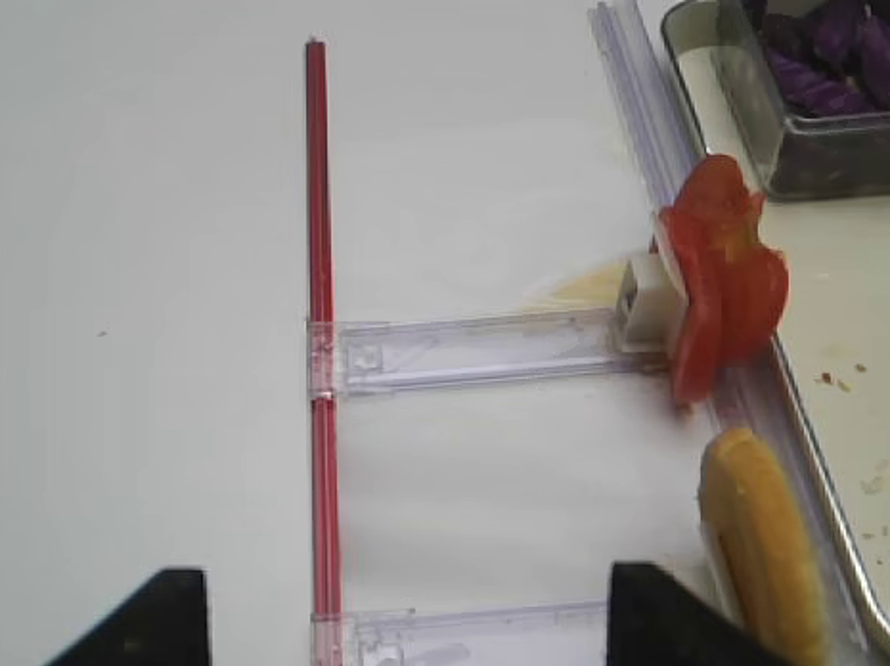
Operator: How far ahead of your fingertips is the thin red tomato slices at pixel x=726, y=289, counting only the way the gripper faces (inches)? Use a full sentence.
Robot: Measured along the approach axis, the fingertips are short of the thin red tomato slices at pixel x=726, y=289 by 9.9 in.
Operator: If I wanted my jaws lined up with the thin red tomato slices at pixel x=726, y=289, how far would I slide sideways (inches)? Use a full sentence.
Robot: Lining my fingers up with the thin red tomato slices at pixel x=726, y=289 takes a sideways move of 5.0 in to the right.
